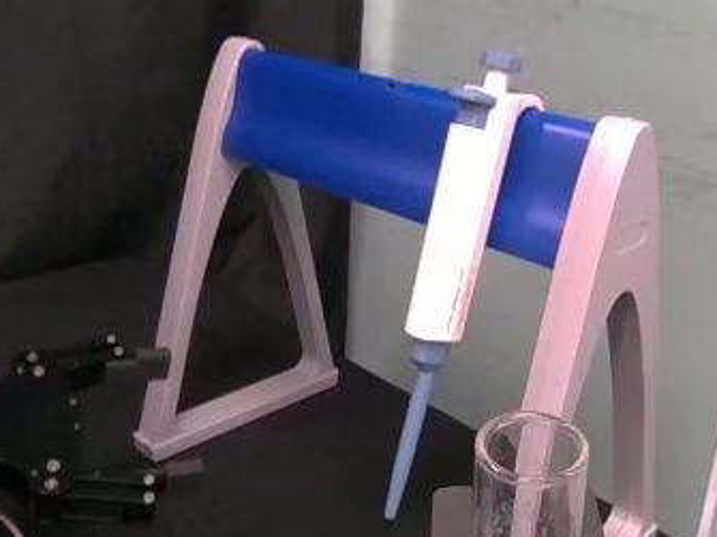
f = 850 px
depth reading for the spot at pixel (512, 332): 97.4 cm
which farther the spot at pixel (499, 16) vs the spot at pixel (452, 529): The spot at pixel (499, 16)
camera-to-spot at pixel (28, 373) distance: 44.0 cm
